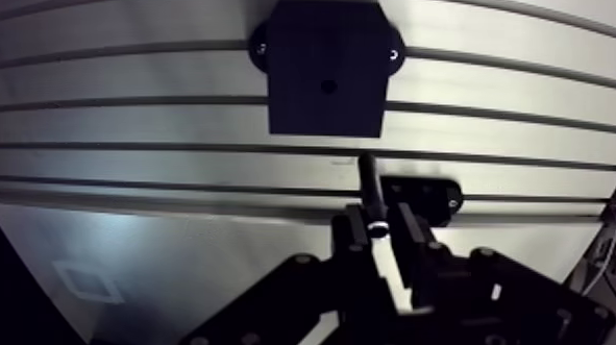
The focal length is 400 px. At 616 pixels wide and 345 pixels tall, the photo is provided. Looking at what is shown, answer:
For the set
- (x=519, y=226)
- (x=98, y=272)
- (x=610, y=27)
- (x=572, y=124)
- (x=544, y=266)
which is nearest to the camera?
(x=610, y=27)

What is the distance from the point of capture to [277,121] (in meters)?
0.26

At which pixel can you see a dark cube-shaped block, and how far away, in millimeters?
(328, 69), 234 millimeters

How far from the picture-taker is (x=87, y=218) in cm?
41.0

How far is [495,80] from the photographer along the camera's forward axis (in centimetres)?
30.5

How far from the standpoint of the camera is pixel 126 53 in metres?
0.30

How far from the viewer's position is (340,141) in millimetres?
351

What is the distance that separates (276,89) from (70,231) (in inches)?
13.86

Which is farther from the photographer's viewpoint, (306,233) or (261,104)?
(306,233)

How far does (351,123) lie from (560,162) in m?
0.26

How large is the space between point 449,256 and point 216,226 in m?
0.32

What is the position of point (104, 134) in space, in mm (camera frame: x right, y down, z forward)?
(-197, -37, 352)

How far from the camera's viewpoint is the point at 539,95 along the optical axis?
0.31 metres

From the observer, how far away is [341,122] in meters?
0.26

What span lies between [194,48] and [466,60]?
22.0cm

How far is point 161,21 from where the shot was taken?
0.28 metres

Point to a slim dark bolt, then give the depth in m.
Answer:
(369,189), 0.187 m

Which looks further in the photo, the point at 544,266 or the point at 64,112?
the point at 544,266

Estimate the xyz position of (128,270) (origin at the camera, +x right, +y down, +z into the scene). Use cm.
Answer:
(-23.2, 12.6, 47.0)
